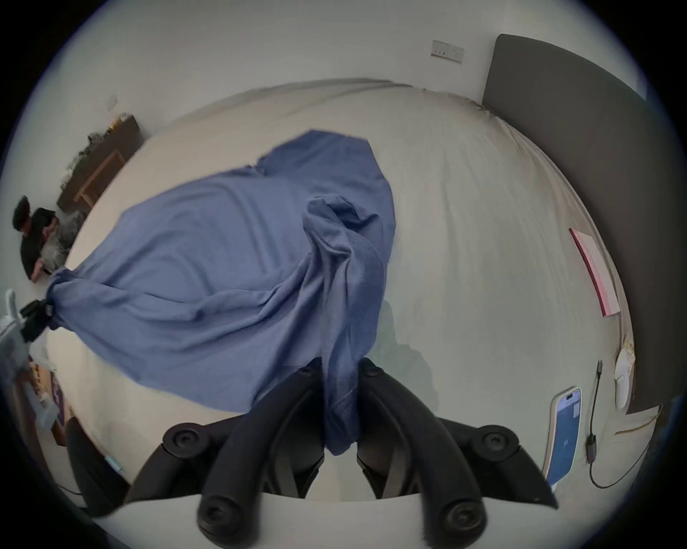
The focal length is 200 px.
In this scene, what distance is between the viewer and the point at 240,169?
0.315m

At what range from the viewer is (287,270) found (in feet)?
0.694

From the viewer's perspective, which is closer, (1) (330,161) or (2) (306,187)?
(2) (306,187)

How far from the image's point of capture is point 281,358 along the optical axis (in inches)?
6.68

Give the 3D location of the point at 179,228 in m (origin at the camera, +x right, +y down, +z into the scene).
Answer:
(-0.271, -0.076, 0.259)

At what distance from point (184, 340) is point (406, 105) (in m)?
0.797

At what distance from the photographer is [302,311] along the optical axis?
18.2 centimetres

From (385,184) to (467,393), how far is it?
0.935ft

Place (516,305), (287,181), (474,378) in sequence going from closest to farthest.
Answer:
(474,378), (516,305), (287,181)

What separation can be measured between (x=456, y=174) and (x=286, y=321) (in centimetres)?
35.8

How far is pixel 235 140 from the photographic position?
39.0 centimetres

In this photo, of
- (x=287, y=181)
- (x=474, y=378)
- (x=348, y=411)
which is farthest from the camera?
(x=287, y=181)

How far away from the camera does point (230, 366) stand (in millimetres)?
168

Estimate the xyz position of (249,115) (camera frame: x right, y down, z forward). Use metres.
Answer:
(-0.313, -0.528, 0.486)

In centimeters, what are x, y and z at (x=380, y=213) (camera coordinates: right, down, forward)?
(4.6, -7.9, 24.9)

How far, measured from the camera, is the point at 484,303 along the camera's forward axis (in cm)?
19.4

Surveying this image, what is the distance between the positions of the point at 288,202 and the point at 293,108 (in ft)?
1.548

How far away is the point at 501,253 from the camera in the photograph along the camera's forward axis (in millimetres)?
224

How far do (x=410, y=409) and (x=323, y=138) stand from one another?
1.351 feet

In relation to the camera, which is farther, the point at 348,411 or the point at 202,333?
the point at 202,333

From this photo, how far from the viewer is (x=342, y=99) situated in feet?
1.650

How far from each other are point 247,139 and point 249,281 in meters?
0.394

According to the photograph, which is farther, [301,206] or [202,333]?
[301,206]
